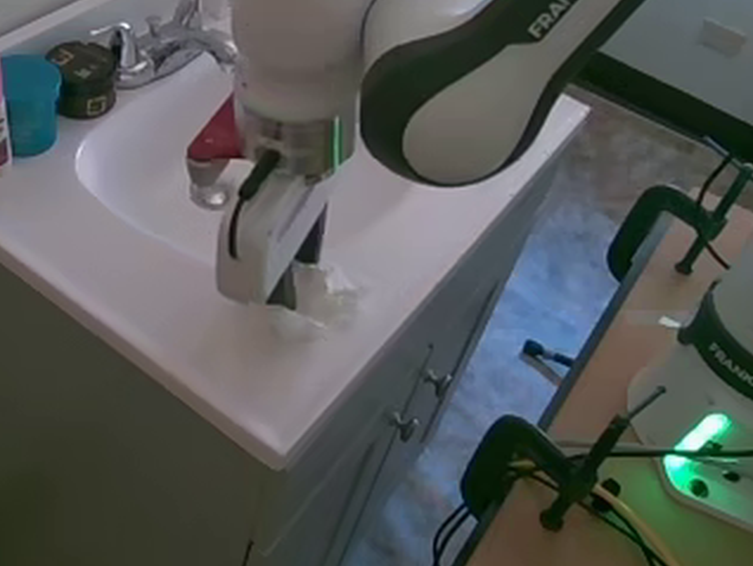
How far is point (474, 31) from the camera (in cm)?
47.9
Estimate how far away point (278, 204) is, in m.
0.616
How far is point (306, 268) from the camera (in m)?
0.781
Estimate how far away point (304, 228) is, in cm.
68.5
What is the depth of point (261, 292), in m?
0.634
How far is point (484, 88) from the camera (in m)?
0.483
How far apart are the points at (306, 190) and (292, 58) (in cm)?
13.4
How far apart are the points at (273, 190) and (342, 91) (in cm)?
8.1
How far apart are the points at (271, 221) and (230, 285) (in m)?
0.060
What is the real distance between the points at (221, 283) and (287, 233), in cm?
5.8
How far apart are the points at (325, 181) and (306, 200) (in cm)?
3.9
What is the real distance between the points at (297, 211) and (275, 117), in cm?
8.7
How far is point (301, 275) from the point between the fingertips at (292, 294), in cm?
2.0
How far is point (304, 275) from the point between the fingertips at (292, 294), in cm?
2.0
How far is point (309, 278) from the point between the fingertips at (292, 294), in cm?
2.1
